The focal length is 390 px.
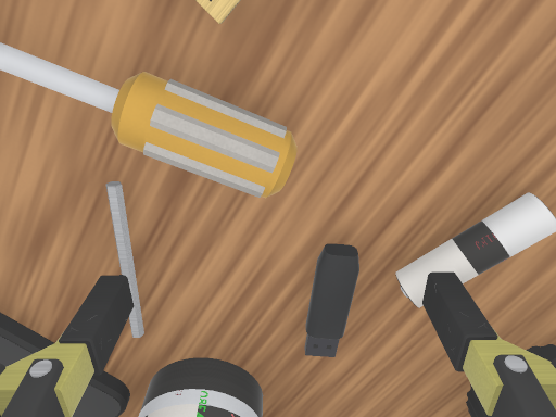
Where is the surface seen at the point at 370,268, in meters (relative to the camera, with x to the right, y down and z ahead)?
(0.034, 0.022, 0.143)

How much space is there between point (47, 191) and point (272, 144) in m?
0.079

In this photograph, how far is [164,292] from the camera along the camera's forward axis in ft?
0.485

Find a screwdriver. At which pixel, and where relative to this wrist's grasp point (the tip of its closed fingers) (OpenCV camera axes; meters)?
[177, 124], offset (-0.025, -0.047, -0.033)

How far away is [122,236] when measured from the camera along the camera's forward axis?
0.429 ft

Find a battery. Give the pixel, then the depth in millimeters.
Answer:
[481, 245], 123 millimeters

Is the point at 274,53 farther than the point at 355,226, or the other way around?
the point at 355,226

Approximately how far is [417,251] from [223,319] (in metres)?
0.078

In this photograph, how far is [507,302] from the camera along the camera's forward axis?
0.494ft

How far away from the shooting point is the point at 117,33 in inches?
4.15

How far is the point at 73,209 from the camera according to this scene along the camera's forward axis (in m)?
0.131

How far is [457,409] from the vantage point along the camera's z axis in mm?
181

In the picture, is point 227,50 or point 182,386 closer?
point 227,50

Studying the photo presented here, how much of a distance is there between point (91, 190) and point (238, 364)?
0.093 meters

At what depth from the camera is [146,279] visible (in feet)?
0.475

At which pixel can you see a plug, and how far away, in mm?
(331, 299), 138 mm

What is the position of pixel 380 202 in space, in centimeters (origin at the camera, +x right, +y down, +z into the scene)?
(3.4, -0.2, 13.0)

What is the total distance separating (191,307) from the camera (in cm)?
15.1

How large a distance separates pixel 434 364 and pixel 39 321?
0.163 m
